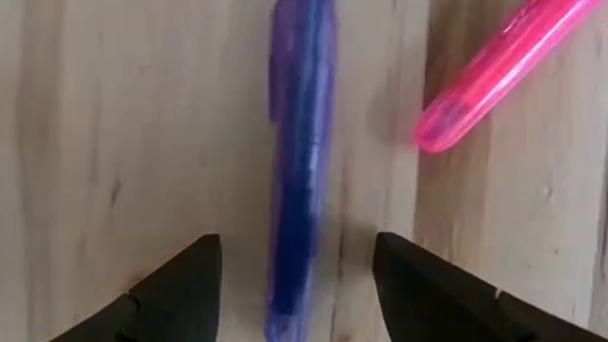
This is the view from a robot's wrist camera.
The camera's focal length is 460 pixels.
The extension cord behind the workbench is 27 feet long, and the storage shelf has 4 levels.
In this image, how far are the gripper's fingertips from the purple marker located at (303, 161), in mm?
~22 mm
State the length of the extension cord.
27 feet
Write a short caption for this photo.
Purple and pink pens on a wooden surface
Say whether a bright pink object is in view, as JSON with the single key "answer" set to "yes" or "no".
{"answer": "yes"}
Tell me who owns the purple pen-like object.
Can't tell from the photo
